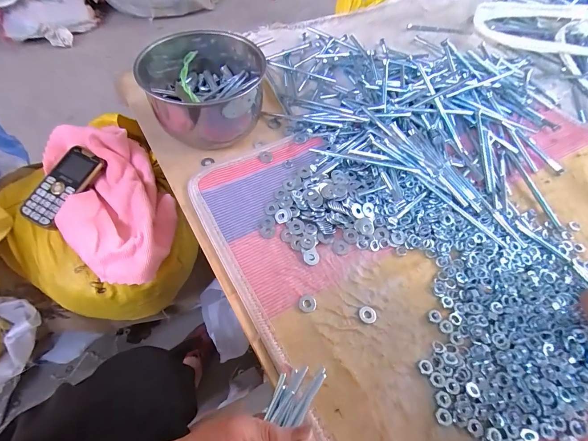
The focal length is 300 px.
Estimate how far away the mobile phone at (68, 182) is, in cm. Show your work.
Opposite edges: (92, 153), (31, 221)
Actual size across the view ≈ 13.2 cm
Apparent size = √((92 − 31)² + (221 − 153)²) = 91 px
Distance from the camera = focal length × actual size / apparent size = 300 × 13.2 / 91 = 43.5 cm
